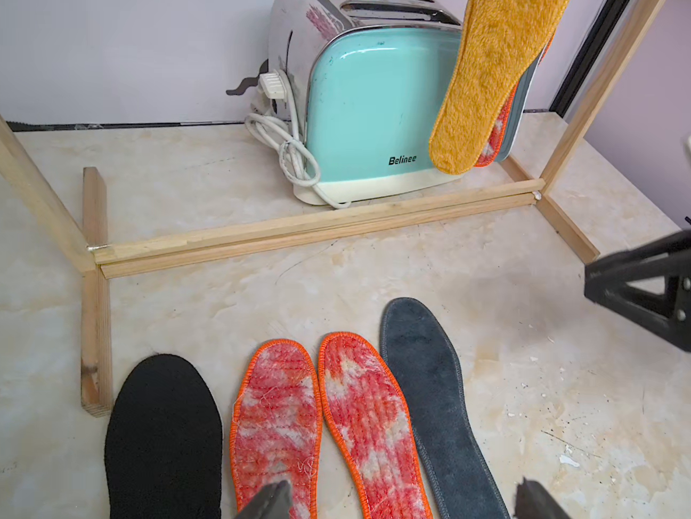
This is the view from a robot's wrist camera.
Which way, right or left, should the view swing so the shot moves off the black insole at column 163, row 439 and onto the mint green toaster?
right
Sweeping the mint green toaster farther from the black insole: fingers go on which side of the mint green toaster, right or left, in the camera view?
left
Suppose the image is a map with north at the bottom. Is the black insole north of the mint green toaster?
yes
